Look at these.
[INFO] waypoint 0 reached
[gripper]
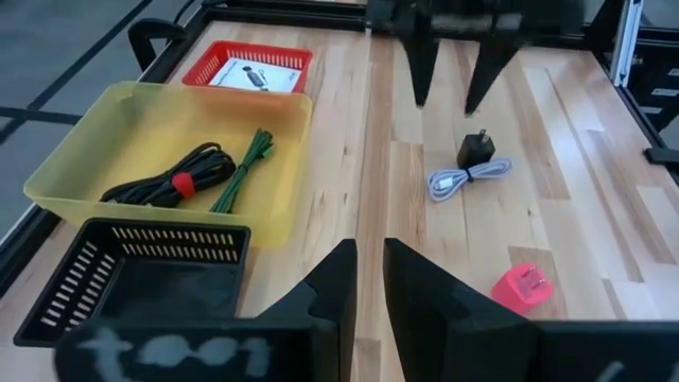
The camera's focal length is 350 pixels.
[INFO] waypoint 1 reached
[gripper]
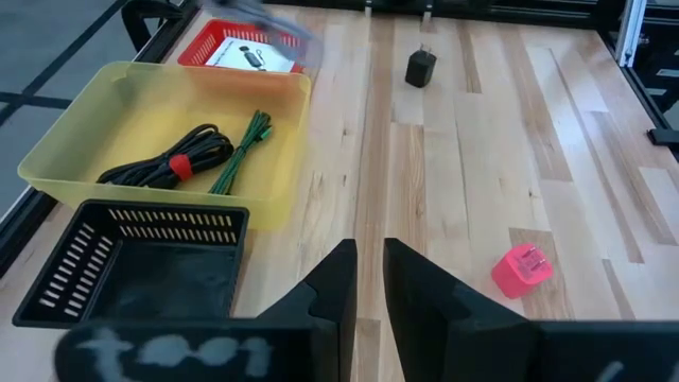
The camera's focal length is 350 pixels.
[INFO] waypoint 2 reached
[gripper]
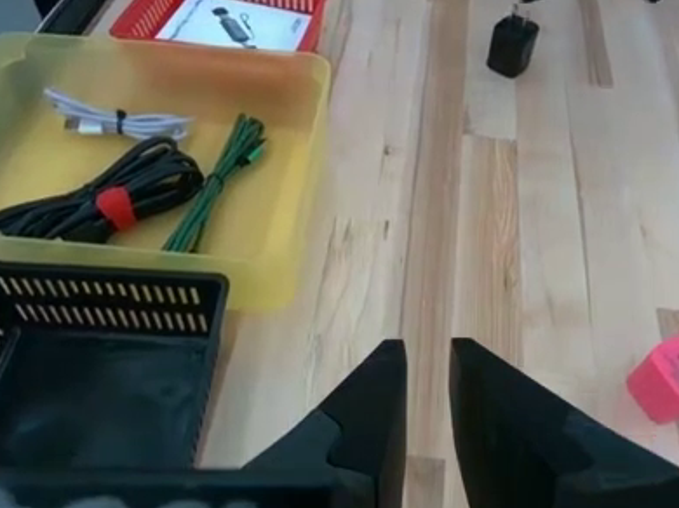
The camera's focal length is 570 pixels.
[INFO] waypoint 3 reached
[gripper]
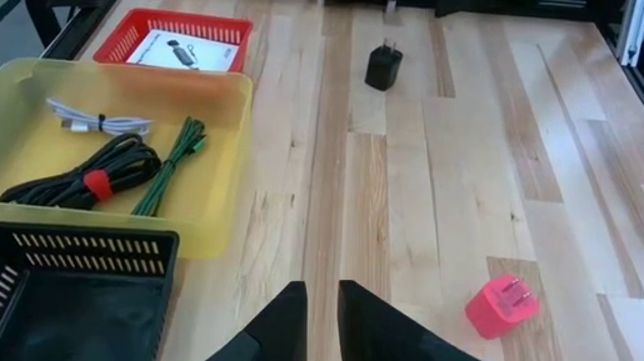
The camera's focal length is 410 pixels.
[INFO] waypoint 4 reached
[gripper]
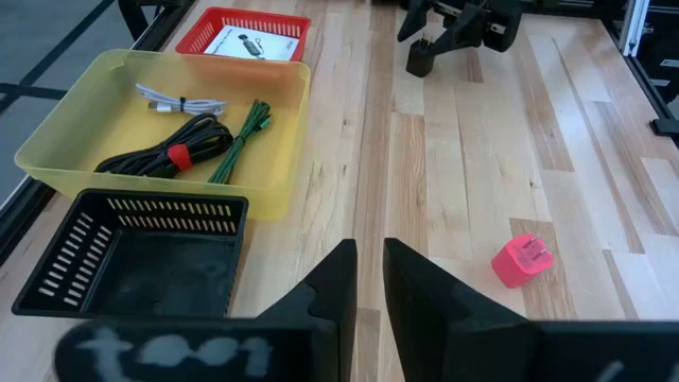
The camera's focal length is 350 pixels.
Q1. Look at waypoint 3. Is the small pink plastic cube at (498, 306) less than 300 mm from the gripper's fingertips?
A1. Yes.

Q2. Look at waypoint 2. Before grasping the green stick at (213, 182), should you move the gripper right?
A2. No.

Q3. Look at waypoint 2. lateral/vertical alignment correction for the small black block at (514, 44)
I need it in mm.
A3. right 100, up 70

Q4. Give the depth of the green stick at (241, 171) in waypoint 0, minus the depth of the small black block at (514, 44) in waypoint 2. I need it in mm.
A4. -73

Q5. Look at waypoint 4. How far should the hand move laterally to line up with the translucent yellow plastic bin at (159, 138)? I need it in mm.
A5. left 231

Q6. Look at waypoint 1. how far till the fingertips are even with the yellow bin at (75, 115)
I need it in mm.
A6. 278

